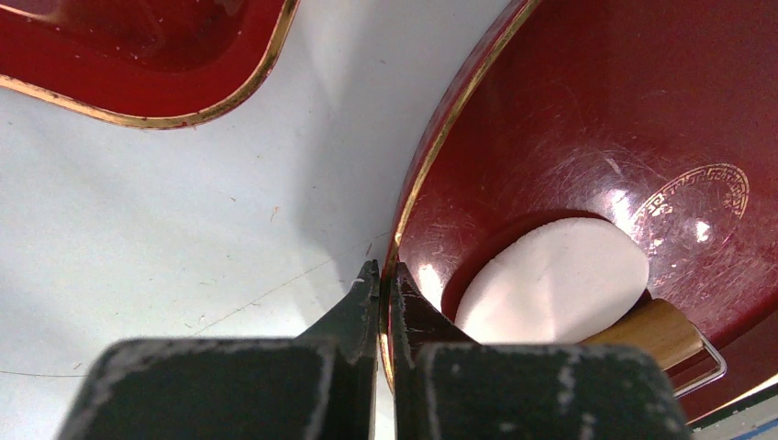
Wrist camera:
Does a forward move of 5 cm take the gripper's fingertips past the round red plate near column 587, row 119?
Options: Yes | No
Yes
Which horizontal direction in the frame should the gripper slide to get away from the round red plate near column 587, row 119?
Options: right | left
left
Reply with right or left: which side of the round red plate near column 587, row 119 is the square red tray near column 138, row 55 on in the image?
Options: left | right
left
Would advancing the gripper 3 cm along its pointing direction leave the fingertips short of the point level with the square red tray near column 138, row 55?
Options: Yes | No
No
